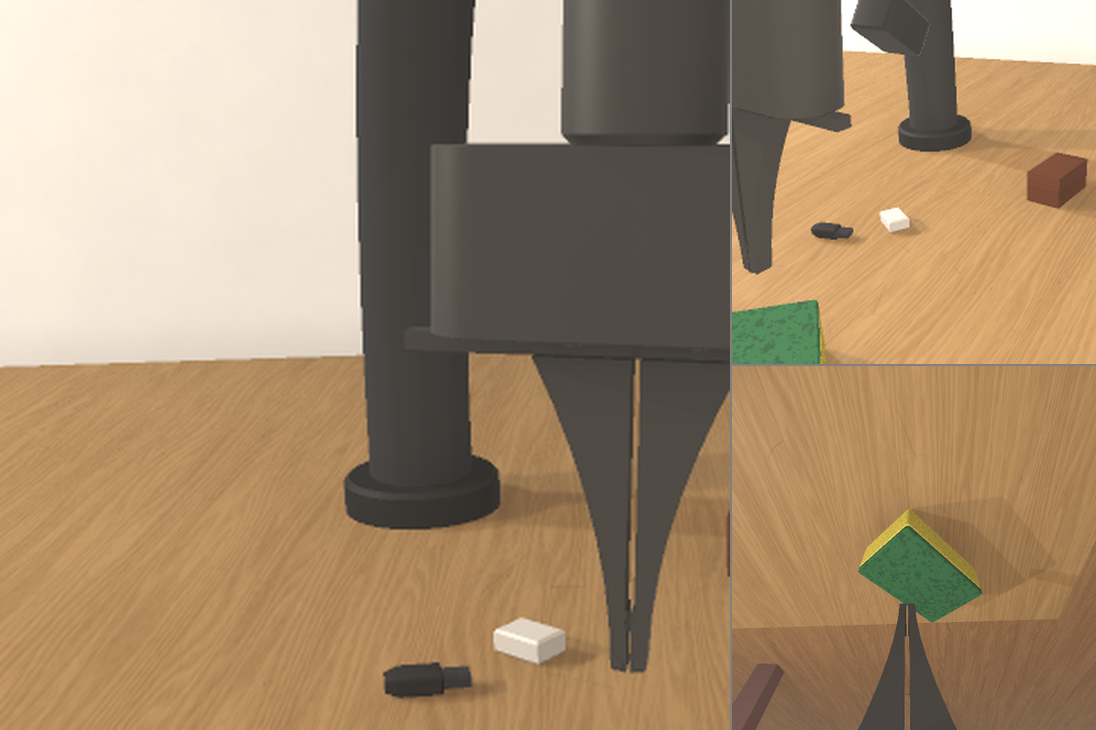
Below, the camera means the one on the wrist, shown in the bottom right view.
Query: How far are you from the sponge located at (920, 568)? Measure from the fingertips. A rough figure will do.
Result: 4 centimeters
